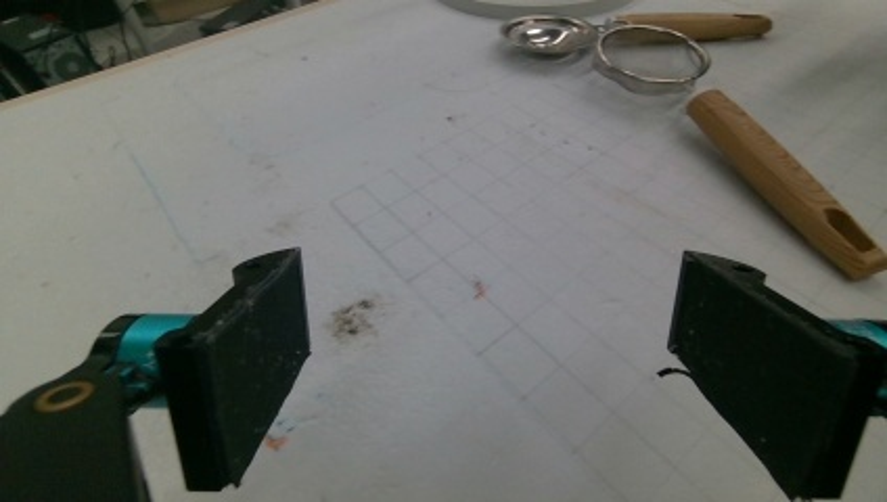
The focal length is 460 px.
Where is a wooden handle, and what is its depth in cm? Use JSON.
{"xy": [775, 172], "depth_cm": 20.9}
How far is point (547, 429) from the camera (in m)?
0.154
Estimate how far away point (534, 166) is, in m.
0.251
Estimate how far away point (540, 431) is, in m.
0.154
